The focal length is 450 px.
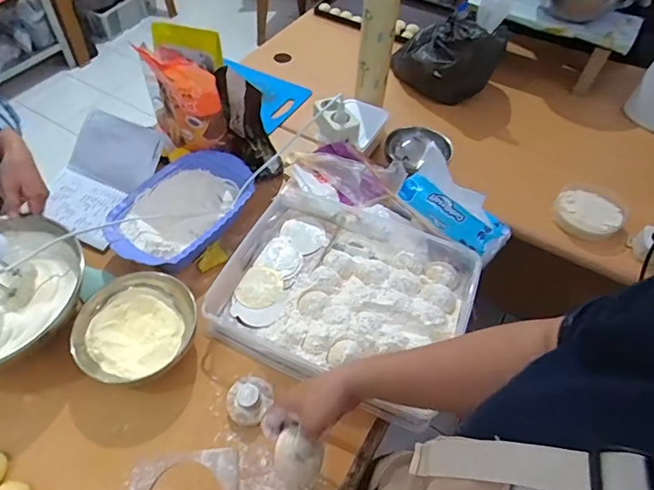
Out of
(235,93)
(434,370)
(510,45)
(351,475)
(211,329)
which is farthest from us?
(510,45)

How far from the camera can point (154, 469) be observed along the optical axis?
46.8cm

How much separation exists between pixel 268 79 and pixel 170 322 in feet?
2.23

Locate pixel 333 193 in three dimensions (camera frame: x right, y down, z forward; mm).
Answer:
(11, -92, 809)

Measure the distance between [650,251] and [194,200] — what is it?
781mm

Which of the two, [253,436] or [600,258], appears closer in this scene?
[253,436]

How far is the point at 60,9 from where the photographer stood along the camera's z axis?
2.18m

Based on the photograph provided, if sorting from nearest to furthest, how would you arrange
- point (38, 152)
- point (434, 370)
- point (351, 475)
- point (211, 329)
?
point (434, 370)
point (351, 475)
point (211, 329)
point (38, 152)

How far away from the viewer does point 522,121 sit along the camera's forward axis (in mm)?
1075

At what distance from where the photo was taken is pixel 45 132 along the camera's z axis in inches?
80.56

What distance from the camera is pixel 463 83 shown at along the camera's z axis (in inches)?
41.79

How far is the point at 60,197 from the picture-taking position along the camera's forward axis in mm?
848

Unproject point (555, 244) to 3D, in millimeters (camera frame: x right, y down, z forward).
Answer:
(405, -2, 825)

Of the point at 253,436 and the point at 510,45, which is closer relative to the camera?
the point at 253,436

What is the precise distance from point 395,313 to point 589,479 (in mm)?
479

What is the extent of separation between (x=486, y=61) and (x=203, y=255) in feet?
2.47

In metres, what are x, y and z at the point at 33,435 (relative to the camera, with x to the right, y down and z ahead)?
(-0.401, 0.260, 0.611)

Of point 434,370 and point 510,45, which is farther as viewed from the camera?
point 510,45

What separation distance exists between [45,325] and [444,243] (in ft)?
2.00

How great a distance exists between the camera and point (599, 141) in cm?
103.1

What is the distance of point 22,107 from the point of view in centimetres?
209.4

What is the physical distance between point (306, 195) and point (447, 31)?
564 mm

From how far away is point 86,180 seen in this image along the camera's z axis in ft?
2.85
